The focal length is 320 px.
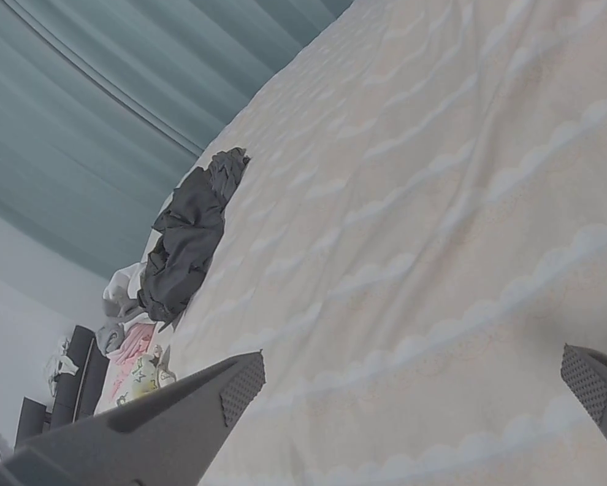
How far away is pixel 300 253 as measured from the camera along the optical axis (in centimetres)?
38.0

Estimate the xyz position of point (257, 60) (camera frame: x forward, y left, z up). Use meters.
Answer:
(1.397, 0.259, 0.846)

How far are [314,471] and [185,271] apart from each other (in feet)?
1.551

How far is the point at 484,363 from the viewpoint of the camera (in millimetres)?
164

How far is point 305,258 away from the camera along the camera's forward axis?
369mm

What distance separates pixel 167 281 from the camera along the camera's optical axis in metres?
0.645

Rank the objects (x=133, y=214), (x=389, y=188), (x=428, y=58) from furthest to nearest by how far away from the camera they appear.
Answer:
(x=133, y=214) → (x=428, y=58) → (x=389, y=188)

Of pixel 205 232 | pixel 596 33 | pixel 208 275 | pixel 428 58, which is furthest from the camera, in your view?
pixel 205 232

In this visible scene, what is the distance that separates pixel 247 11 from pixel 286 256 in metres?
1.338

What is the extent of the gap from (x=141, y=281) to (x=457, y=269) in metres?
0.723

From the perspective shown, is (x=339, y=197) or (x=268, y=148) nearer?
(x=339, y=197)

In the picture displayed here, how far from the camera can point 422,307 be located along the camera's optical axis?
0.216 m

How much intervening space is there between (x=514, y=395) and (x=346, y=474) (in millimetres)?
137

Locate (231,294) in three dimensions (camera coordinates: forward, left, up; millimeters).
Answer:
(495, 110, -77)

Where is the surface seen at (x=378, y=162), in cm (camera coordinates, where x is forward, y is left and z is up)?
(33.1, -8.0, 8.8)

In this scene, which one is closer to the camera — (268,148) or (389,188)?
(389,188)

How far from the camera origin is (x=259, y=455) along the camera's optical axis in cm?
29.4

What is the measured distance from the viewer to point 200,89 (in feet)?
4.978

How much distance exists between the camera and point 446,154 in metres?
0.253

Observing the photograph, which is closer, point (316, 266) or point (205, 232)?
point (316, 266)

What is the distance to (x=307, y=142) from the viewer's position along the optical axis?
21.33 inches

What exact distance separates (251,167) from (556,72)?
66.5 cm

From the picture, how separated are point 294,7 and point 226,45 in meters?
0.364
